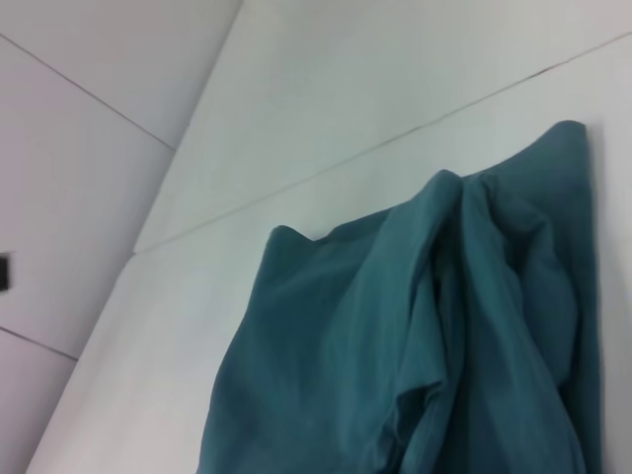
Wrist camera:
Find the distance between the point at <73, 449> and the point at <366, 218>. (in cm) Format: JSON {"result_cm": 47.7}
I'd like to know the distance between the point at <125, 368> and the point at <148, 284>. (in cm) Format: JSON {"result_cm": 12.9}
the depth at the point at <148, 284>, in cm? Format: JSON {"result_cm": 79.6}
Depth to the point at <366, 218>, please. (in cm) Format: JSON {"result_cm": 47.0}
For this image, determine the depth of the point at <163, 364>. (in cm) Format: JSON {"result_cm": 63.2}
